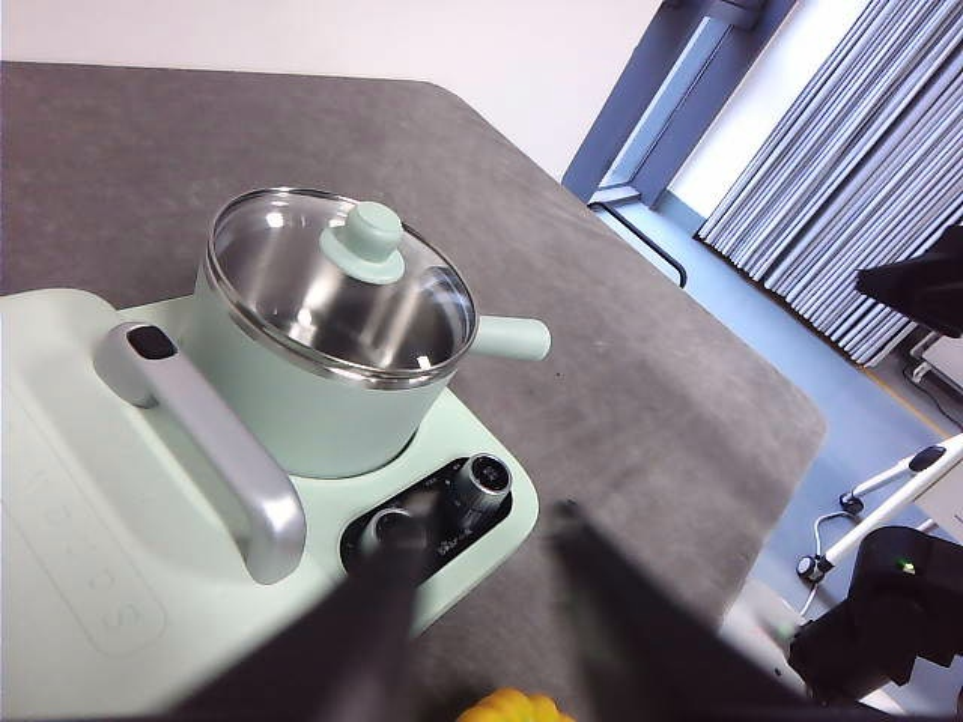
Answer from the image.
**If this photo were placed immediately to the left of another photo, would the chrome handle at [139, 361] be closer to the join than to this photo's outer edge?**
no

**In a mirrored copy of the camera image, which side of the lid would the chrome handle appear on: left or right?**
right

**If the camera had to face the lid squarely, which way would it rotate, right or left?**
left

